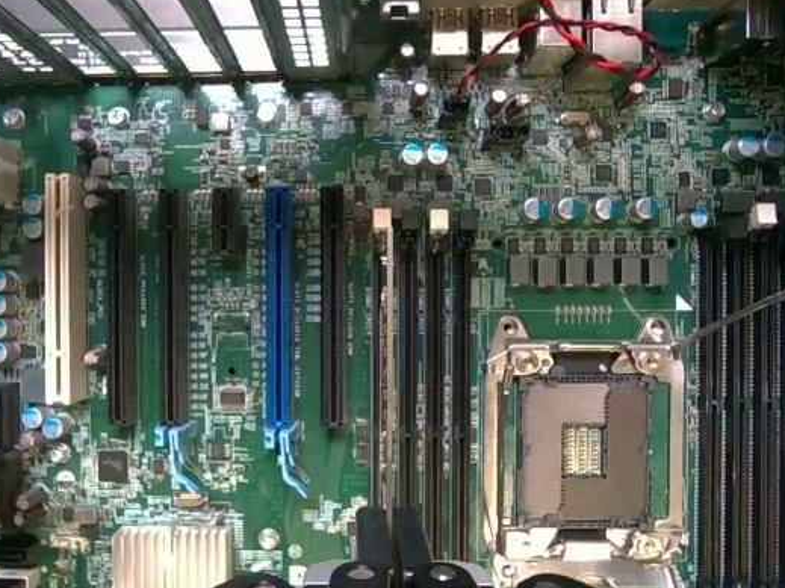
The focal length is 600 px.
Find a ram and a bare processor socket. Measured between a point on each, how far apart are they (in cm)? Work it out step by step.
Ram: at (384, 358), depth ≈ 22.7 cm
Bare processor socket: at (587, 451), depth ≈ 22.7 cm
Gap in the image plane ≈ 8.6 cm
Depth gap = 22.7 − 22.7 = 0.0 cm
Straight-line distance = √(gap in the image plane² + depth gap²) = √(8.6² + 0.0²) = 8.6 cm
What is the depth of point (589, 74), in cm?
21.1
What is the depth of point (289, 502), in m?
0.23
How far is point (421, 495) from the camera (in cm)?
22.7
